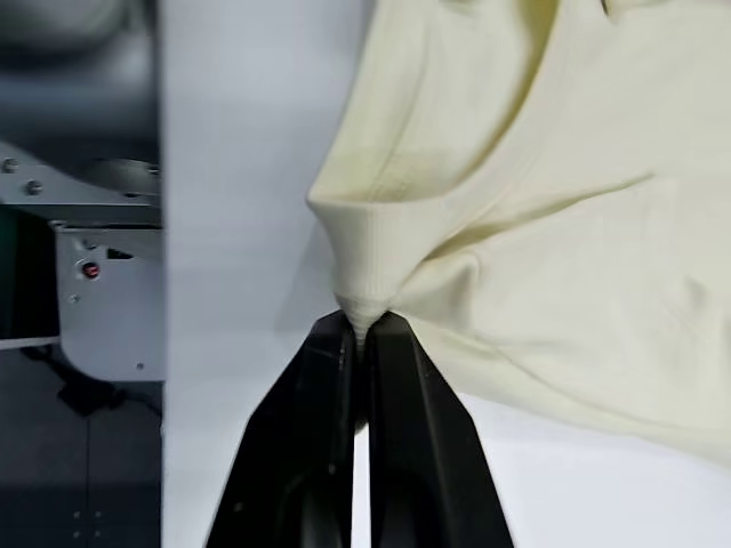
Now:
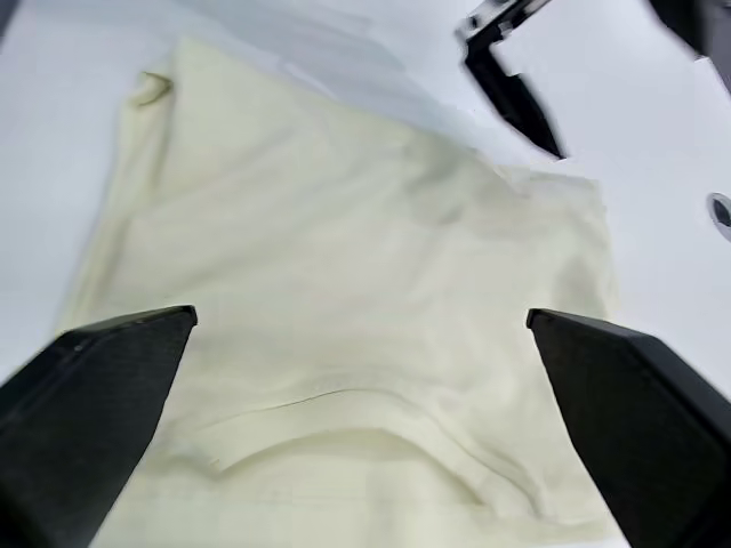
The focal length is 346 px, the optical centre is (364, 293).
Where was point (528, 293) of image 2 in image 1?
out of view
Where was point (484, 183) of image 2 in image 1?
out of view
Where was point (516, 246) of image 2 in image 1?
out of view
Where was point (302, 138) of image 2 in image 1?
out of view
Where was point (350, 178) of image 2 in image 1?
out of view
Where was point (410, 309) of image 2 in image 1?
[703, 130]
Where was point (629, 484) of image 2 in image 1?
on the gripper
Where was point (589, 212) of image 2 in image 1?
out of view
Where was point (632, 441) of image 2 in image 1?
on the gripper
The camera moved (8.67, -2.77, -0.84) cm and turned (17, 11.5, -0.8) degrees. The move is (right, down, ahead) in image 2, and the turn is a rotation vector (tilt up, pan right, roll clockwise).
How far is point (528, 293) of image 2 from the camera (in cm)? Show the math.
Same point in image 1: out of view, so can't triangulate
Estimated depth ~ 22.8 cm
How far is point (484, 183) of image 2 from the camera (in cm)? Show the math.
Same point in image 1: out of view, so can't triangulate
Estimated depth ~ 25.3 cm
